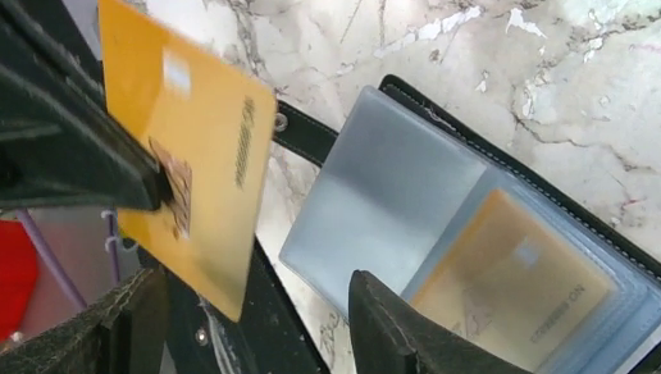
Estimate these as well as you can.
1. Tell me which of the spot at pixel (534, 228) and the spot at pixel (286, 309) sits nearer to the lens. Answer in JSON.
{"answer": "spot at pixel (534, 228)"}
2. Find the depth of the spot at pixel (588, 305). I need it in centimetres. Answer in JSON.
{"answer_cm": 17.6}
3. From the camera, how far is the spot at pixel (35, 351) (centimetres)? Answer in JSON.
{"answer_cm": 8.4}
